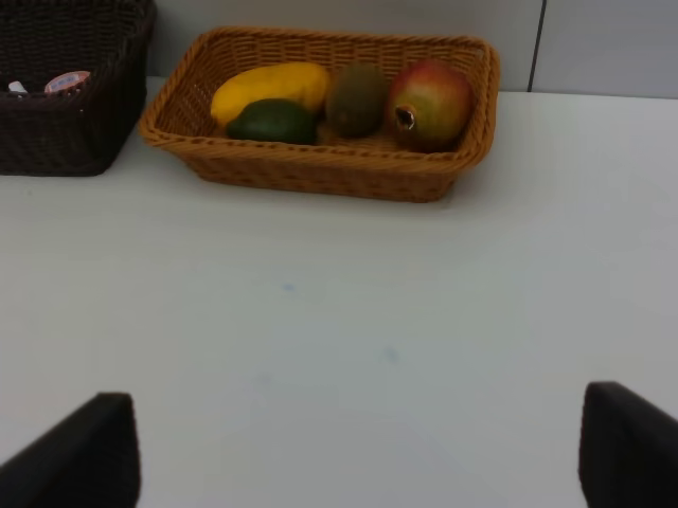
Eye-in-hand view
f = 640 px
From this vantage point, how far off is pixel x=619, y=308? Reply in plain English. Pixel x=619, y=308 lies at roughly 0.463 metres from the camera.
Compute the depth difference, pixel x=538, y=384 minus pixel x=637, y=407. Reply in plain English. Seen from the camera, pixel x=538, y=384 lies further off than pixel x=637, y=407 by about 0.322 metres.
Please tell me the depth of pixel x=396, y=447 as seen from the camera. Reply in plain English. Pixel x=396, y=447 appears at a camera distance of 0.402 metres.
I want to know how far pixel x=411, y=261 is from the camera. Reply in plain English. As far as I can tell, pixel x=411, y=261 is 0.510 metres from the camera.
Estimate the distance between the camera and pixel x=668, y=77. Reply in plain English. The distance from the camera to pixel x=668, y=77 is 0.638 metres.
